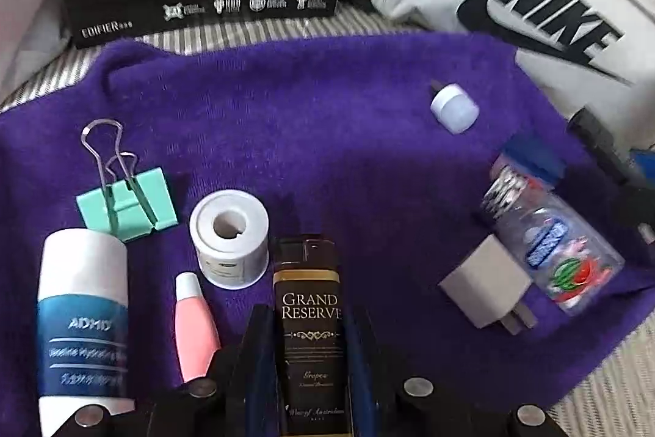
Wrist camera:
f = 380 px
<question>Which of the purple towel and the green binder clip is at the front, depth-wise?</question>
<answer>the green binder clip</answer>
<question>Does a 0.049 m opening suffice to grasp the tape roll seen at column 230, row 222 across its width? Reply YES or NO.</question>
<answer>YES</answer>
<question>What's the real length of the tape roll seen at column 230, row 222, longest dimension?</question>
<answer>about 0.040 m</answer>
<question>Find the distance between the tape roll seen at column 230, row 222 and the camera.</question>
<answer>about 0.137 m</answer>
